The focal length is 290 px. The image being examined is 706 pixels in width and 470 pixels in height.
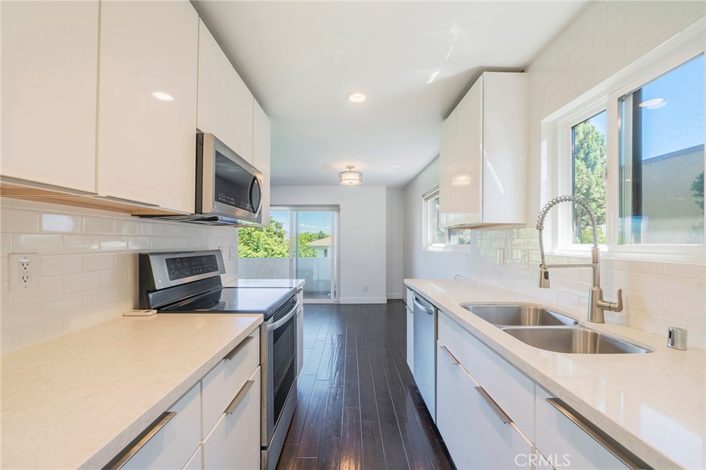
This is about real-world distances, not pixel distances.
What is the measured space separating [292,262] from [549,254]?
4.69 m

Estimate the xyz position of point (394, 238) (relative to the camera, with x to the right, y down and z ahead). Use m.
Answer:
(0.90, 0.08, 6.47)

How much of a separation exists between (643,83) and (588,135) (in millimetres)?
378

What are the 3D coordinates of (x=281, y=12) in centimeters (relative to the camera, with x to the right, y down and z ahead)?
(-35, -111, 146)

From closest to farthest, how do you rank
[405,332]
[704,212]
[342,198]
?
[704,212], [405,332], [342,198]

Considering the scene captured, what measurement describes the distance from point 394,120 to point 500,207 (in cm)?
133

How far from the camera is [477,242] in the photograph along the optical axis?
274 centimetres

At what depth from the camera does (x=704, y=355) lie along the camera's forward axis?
36.2 inches

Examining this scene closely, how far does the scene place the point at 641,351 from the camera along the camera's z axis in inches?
39.8

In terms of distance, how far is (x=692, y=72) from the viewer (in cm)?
107

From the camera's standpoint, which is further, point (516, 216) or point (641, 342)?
point (516, 216)

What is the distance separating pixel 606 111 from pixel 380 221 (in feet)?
14.9

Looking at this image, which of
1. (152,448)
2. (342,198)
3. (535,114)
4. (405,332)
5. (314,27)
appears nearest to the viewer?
(152,448)

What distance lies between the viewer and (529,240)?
1.90 m

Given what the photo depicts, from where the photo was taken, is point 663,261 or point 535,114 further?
point 535,114

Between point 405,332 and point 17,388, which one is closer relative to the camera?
point 17,388

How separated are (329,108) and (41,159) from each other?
6.93 feet

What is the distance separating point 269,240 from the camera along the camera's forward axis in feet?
18.8

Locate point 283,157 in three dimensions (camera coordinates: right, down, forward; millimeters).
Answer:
(-928, -1039, 3936)

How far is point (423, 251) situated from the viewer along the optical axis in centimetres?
498

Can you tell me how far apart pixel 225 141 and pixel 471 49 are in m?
1.52

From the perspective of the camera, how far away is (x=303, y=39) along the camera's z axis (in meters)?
1.65

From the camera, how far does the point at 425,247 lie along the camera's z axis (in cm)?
498
